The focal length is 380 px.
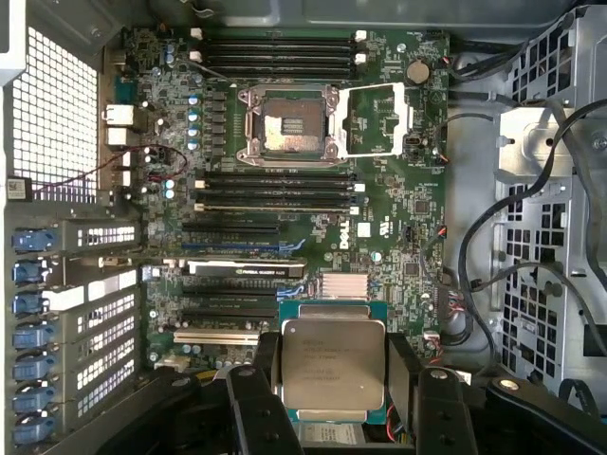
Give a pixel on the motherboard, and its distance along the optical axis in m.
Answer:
(379, 238), 0.353 m

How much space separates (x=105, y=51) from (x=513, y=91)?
1.218ft

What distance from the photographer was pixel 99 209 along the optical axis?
0.318 m

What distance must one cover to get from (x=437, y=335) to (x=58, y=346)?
1.002 feet

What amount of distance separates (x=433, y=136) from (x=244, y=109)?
17.9 centimetres

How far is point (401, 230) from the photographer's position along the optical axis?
0.352m

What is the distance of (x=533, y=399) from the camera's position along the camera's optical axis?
0.318 feet

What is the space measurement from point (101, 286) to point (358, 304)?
22.5 cm

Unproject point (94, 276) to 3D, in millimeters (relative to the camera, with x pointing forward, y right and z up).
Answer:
(281, -159, -33)

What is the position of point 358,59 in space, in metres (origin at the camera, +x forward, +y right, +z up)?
(0.329, 0.047, 0.153)

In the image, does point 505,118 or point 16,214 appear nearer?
point 16,214

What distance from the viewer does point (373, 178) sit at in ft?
1.150

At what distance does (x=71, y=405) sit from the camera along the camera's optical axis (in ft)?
0.838

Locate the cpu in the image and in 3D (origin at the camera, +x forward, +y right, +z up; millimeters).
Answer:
(334, 366), at (155, 12, -56)

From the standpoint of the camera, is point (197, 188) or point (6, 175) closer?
point (6, 175)

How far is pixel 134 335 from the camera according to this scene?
13.62 inches

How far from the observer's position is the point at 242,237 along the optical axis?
1.158ft

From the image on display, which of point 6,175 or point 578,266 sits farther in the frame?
point 578,266

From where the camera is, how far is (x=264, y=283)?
1.162 ft
